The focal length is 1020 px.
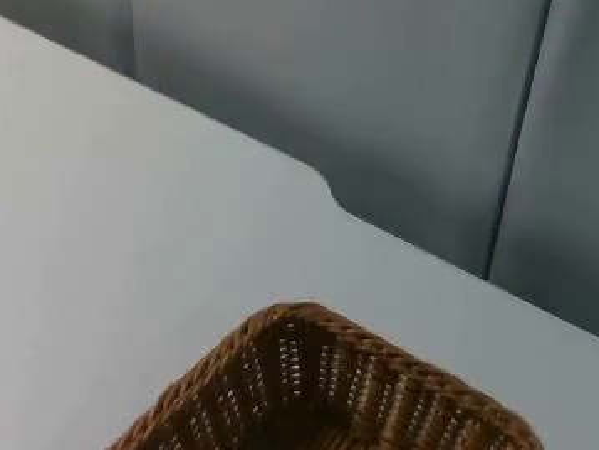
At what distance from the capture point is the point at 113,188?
0.819m

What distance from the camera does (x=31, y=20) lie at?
1048 millimetres

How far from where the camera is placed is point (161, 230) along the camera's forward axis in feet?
2.573

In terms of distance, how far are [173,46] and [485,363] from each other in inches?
16.67

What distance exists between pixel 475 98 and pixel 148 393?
1.045 ft

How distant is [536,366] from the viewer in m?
0.701

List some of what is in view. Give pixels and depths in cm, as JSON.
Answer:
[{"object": "basket", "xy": [423, 380], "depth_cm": 59.2}]

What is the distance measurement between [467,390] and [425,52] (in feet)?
0.933

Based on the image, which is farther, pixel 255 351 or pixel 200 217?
pixel 200 217

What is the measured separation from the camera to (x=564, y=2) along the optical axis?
0.671 meters

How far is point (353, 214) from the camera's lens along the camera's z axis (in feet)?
2.965

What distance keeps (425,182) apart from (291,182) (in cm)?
11.0

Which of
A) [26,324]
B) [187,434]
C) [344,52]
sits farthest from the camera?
[344,52]

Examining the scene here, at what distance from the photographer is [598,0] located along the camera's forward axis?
65.5 cm

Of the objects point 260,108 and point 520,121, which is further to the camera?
point 260,108

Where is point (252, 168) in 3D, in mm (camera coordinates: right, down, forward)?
(-39, -47, 853)

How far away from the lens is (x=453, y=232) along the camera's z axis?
0.839 m

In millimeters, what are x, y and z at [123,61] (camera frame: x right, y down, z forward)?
(-167, -155, 991)
